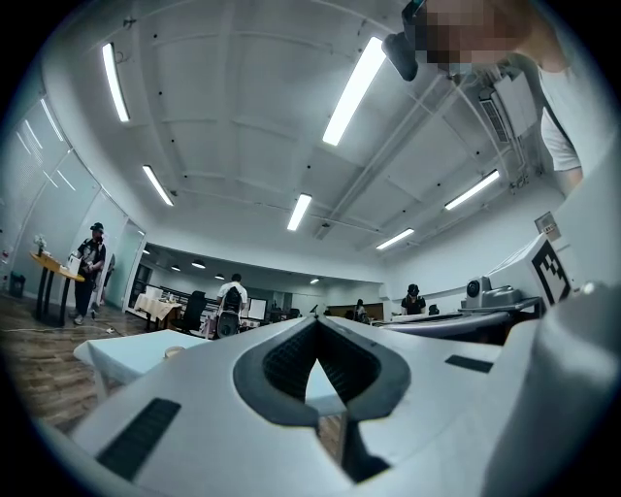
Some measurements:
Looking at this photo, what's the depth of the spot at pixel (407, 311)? Estimated at 216.4 cm.
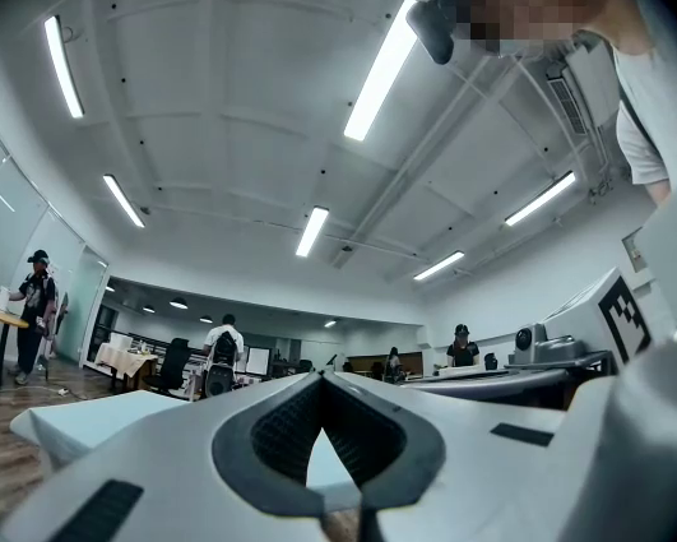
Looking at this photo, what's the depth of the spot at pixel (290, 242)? Estimated at 444.2 cm.
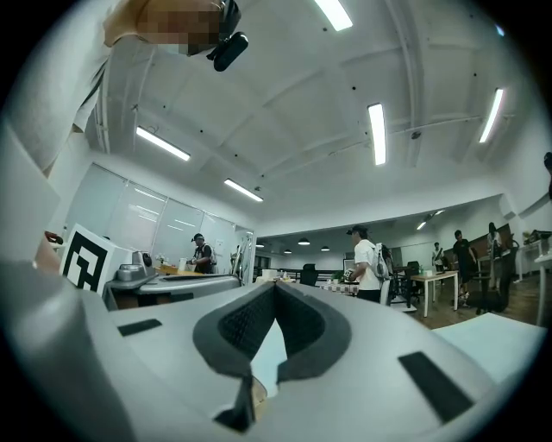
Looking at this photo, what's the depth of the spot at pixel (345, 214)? Estimated at 322.3 cm.
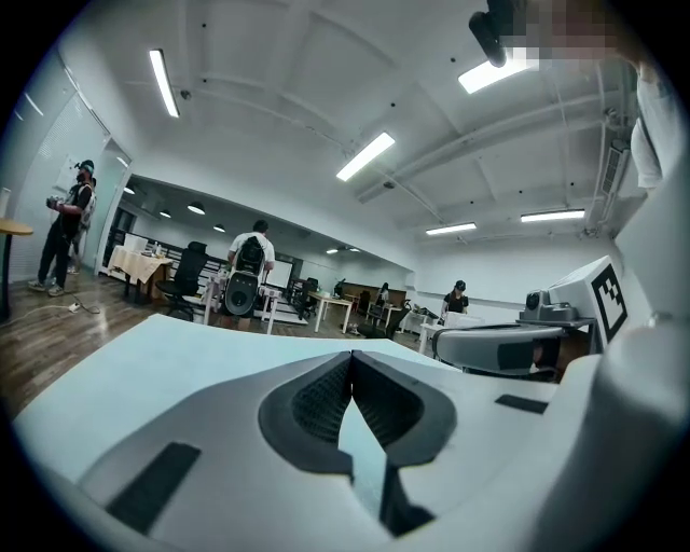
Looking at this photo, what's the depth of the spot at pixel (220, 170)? Estimated at 245.6 cm.
